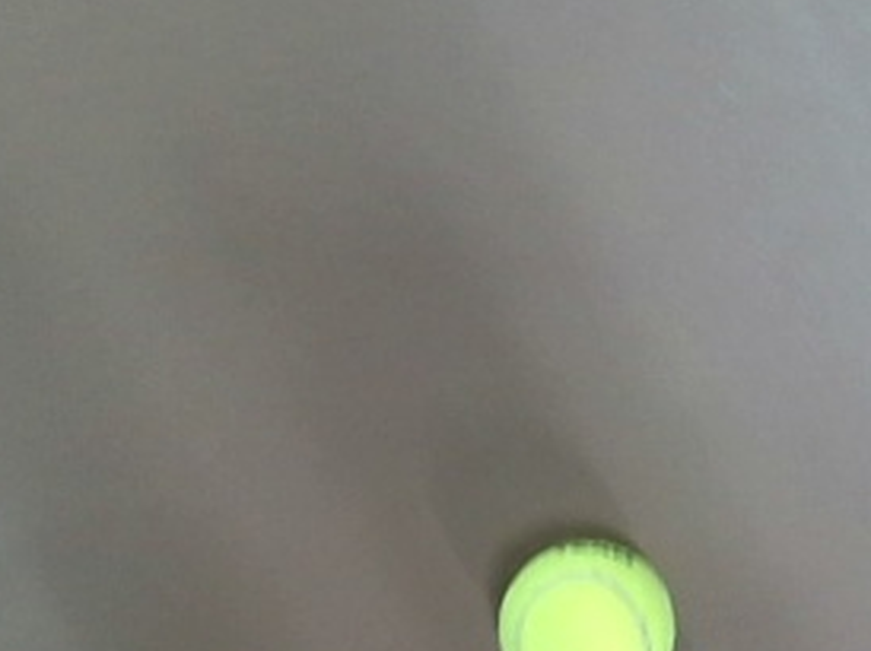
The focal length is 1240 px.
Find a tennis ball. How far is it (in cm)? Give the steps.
Location: (586, 636)
Endpoints: (497, 630), (675, 630)
Size in the image = 675 - 497 = 178 px
Physical size ≈ 6.4 cm
Distance from the camera = focal length · physical size / size in the image = 1240 · 6.4 / 178 = 44.6 cm
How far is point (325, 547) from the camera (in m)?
0.480
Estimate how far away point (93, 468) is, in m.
0.482
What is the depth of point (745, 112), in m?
0.423
